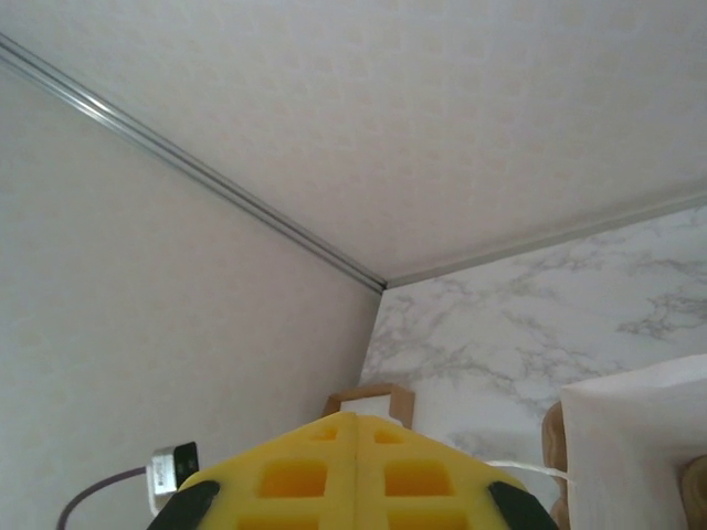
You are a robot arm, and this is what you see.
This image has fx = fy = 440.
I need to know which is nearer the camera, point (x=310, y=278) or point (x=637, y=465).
point (x=637, y=465)
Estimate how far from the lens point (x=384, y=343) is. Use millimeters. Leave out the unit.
977
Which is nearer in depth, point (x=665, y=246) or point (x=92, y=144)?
point (x=665, y=246)
